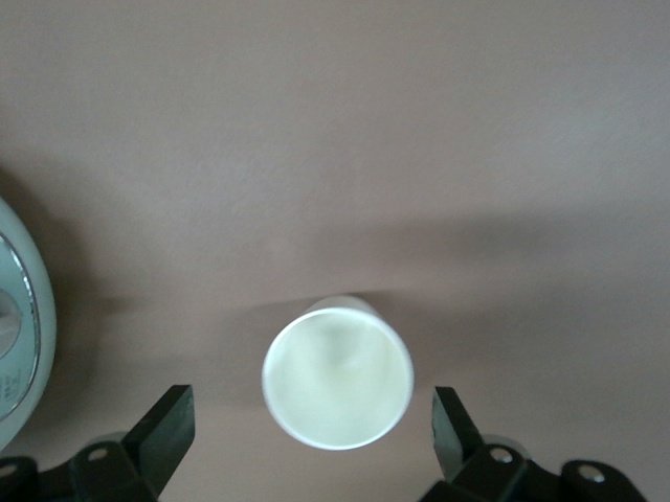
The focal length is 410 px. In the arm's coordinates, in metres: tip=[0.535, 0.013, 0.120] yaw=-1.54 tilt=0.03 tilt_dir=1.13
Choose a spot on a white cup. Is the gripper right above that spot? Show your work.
White cup: pixel (338, 373)
Where the gripper would land: (329, 330)
Error right in the picture ≈ 0.006 m
Error up in the picture ≈ -0.031 m
Picture right, in the arm's axes = (cos(yaw), sin(yaw)) = (cos(-1.54), sin(-1.54)) = (0.031, -1.000)
Picture up, in the arm's axes = (-sin(yaw), cos(yaw)) = (1.000, 0.031)
Move = error right × picture right + error up × picture up = 0.006 × (0.031, -1.000) + (-0.031) × (1.000, 0.031) = (-0.031, -0.007) m
Goal = tip + move = (0.535, 0.013) + (-0.031, -0.007) = (0.504, 0.006) m
Distance to move = √((-0.031)² + (-0.007)²) = 0.032 m
Lined up (within 0.02 m)? 0.032 ≥ 0.02, so no
